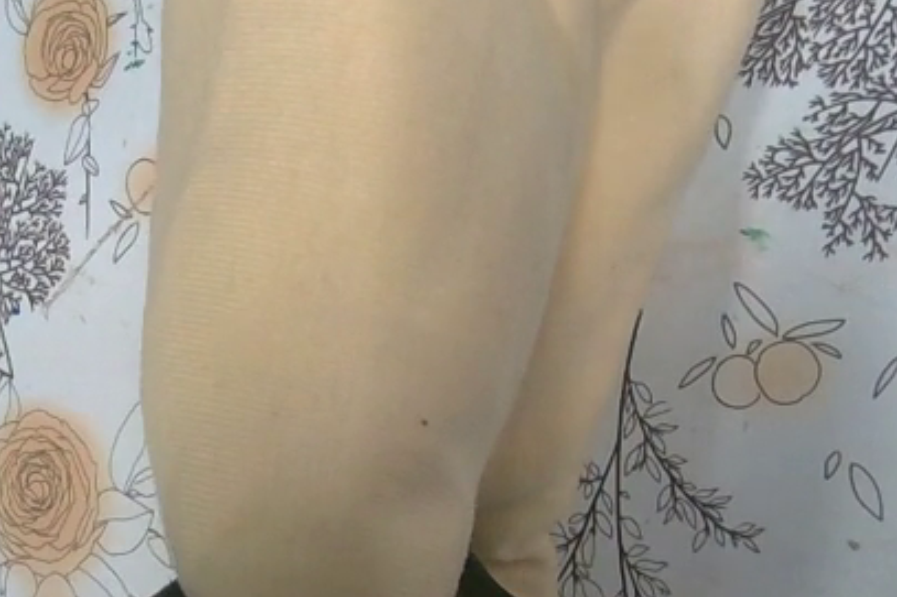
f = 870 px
L/R offset from the gripper to the cream cloth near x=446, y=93: right: 1.1 cm
the cream cloth camera distance: 9.0 cm
